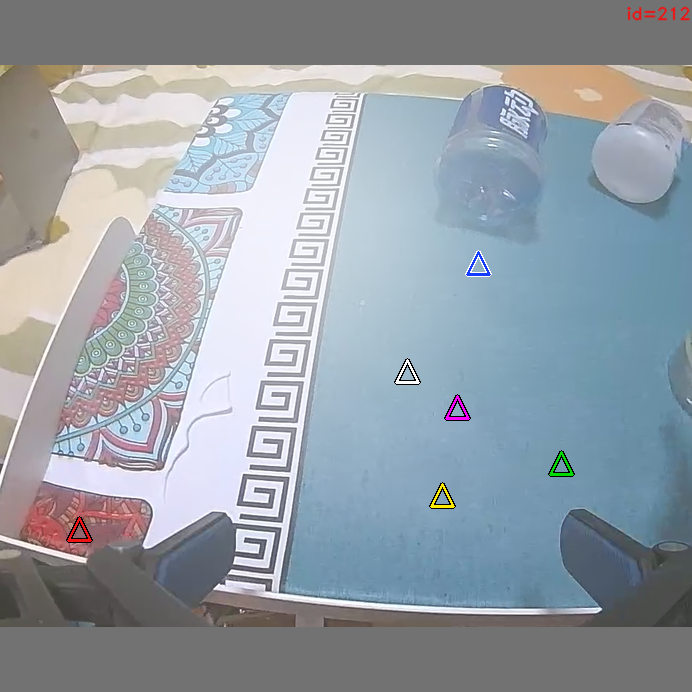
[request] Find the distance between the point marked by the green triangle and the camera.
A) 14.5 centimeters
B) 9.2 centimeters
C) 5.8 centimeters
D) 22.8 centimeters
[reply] D
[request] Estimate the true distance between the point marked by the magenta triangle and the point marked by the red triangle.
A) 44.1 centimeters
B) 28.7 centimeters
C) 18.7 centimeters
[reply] C
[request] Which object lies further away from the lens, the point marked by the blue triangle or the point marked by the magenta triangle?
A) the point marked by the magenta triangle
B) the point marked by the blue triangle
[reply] B
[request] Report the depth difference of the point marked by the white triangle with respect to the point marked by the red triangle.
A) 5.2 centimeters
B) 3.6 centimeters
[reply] A
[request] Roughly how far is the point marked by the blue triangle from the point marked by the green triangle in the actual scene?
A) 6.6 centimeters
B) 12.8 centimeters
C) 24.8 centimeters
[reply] B
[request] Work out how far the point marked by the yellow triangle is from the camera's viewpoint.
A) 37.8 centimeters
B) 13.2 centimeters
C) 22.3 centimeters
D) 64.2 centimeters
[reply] C
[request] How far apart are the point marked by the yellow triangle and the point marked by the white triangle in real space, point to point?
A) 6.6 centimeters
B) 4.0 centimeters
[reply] A
